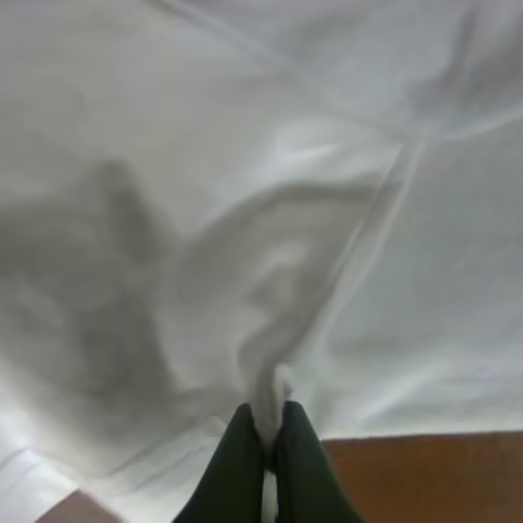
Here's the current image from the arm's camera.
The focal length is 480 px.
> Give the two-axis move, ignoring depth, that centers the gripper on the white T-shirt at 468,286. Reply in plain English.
Before approaching the white T-shirt at 468,286, the arm must first move 1.5 inches right and 1.0 inches up.
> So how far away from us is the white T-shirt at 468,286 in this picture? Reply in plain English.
In this image, the depth of the white T-shirt at 468,286 is roughly 3.8 inches.
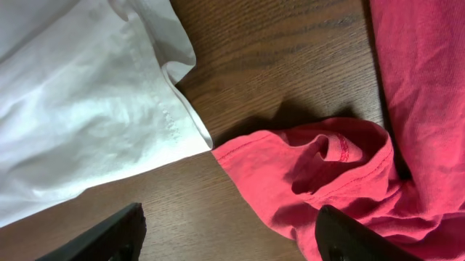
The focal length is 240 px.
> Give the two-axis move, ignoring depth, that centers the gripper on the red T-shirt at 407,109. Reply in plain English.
Before approaching the red T-shirt at 407,109, the arm must first move 4.4 inches right and 0.9 inches up.
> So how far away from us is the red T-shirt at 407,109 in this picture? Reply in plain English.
In this image, the depth of the red T-shirt at 407,109 is roughly 5.8 inches.
